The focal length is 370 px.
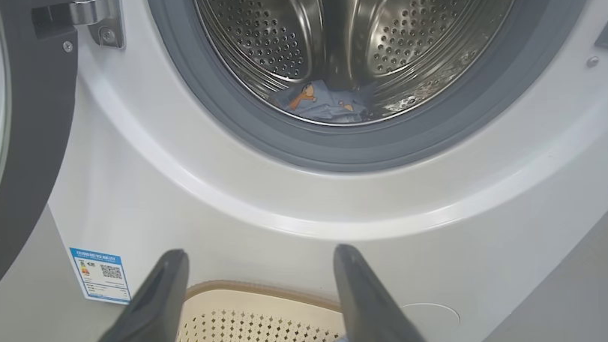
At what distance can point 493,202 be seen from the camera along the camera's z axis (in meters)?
0.38

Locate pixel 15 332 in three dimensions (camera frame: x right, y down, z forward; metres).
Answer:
(-0.406, 0.228, 0.462)

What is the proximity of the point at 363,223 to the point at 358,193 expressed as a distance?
0.138ft

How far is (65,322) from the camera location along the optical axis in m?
0.49

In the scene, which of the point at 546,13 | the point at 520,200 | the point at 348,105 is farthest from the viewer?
the point at 348,105

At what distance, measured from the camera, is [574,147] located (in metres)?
0.34

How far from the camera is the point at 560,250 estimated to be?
414mm

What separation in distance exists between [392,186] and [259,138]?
0.480 ft

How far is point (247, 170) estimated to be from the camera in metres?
0.38

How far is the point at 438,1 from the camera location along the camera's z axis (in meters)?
0.62

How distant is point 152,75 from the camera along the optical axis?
1.032 feet

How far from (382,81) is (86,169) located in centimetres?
50.8

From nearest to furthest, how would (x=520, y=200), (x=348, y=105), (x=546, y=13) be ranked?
(x=546, y=13), (x=520, y=200), (x=348, y=105)

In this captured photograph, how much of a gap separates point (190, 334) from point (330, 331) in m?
0.18

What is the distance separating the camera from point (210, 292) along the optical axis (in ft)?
1.41

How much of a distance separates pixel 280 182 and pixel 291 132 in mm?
54

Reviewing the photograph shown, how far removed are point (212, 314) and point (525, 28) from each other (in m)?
0.44

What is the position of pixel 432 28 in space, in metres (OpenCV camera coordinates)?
(0.213, -0.238, 0.639)

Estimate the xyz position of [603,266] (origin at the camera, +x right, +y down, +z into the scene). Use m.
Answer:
(0.641, 0.206, 0.809)

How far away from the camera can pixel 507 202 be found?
374 mm

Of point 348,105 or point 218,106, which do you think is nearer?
point 218,106

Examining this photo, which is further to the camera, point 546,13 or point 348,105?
point 348,105

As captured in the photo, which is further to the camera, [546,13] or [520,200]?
[520,200]
